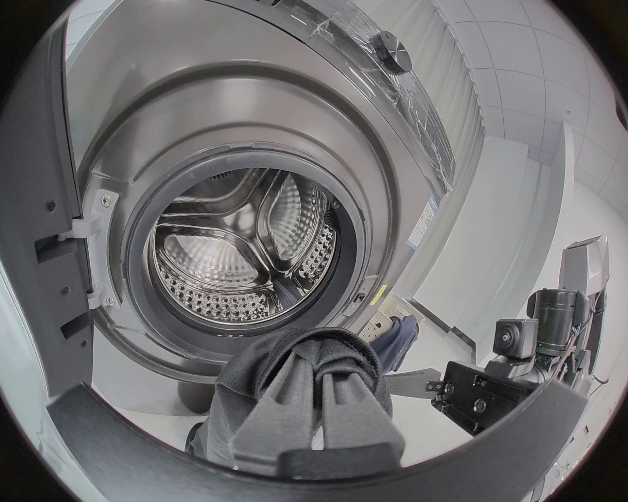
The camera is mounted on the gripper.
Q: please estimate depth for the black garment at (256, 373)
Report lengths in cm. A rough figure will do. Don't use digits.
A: Seven centimetres
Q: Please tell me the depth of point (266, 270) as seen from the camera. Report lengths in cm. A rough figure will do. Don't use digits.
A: Fifty-four centimetres
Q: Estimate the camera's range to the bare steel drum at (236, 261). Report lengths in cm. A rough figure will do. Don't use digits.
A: Forty-eight centimetres
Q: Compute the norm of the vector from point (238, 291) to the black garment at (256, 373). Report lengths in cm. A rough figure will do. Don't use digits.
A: Forty-eight centimetres
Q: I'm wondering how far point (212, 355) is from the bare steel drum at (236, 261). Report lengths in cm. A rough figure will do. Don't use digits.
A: Thirty centimetres
